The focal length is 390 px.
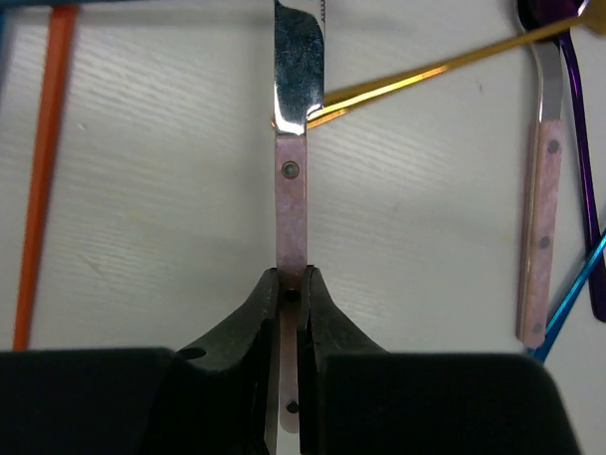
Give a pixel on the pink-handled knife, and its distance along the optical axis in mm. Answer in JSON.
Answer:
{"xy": [293, 174], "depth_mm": 137}

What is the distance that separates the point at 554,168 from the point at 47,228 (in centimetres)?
22.7

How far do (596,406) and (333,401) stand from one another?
0.28 m

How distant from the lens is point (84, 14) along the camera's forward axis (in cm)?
14.6

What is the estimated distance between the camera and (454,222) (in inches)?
7.46

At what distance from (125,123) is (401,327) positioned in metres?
0.16

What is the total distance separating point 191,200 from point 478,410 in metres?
0.15

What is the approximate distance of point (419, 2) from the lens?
0.17 m

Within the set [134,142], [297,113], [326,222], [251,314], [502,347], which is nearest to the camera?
[251,314]

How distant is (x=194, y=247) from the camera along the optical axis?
170mm

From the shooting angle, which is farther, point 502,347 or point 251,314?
point 502,347

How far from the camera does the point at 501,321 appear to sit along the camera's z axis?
206 millimetres

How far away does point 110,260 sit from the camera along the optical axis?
0.544ft

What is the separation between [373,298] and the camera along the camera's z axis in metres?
0.19

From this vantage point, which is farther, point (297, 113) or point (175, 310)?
point (175, 310)

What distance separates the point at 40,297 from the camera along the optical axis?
0.16 m

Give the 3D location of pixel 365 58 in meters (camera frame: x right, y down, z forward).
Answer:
(0.027, -0.072, 0.167)

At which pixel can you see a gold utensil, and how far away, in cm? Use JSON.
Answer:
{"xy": [416, 73], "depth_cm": 16.9}

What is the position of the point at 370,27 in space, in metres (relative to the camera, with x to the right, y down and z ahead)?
(0.029, -0.084, 0.165)
